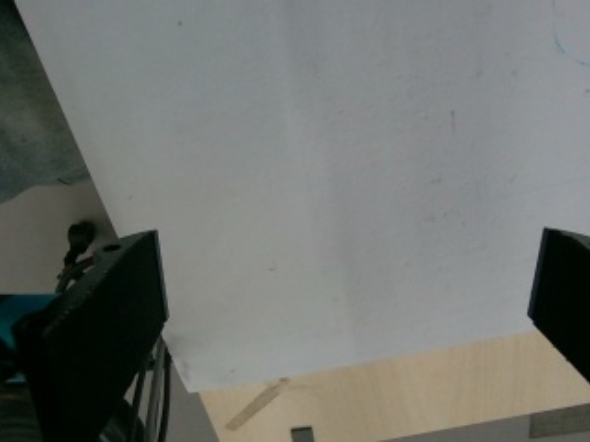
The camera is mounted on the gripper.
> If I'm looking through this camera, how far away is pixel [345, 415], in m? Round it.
0.36 metres
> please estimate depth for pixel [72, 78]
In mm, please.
242 millimetres
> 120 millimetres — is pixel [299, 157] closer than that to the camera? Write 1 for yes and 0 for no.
0
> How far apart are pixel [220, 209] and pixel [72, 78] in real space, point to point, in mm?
118 millimetres
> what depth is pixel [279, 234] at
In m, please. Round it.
0.28 metres
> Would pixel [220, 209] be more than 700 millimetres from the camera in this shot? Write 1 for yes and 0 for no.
0
